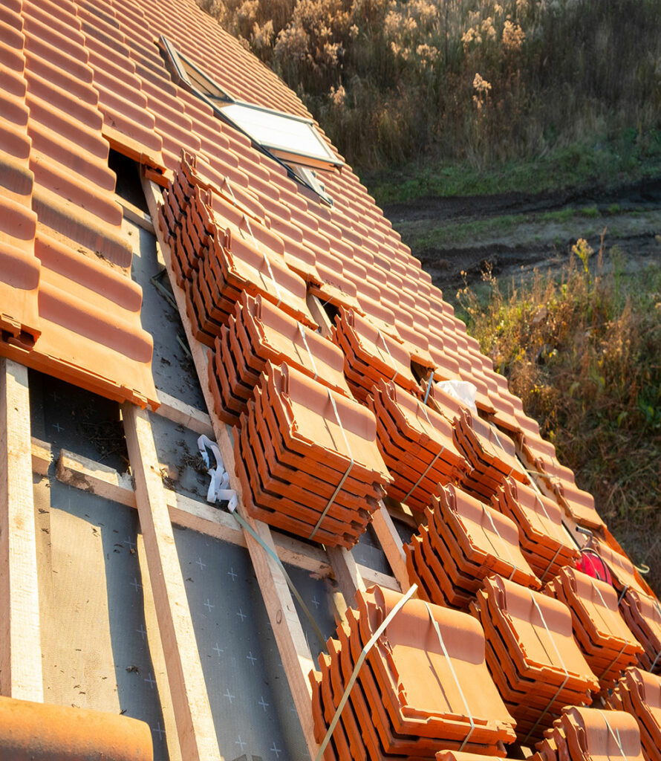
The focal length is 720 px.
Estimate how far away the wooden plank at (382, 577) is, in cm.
369.1
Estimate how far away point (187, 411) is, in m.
3.484
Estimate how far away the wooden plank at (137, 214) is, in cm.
453.9
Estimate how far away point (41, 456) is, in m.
2.797
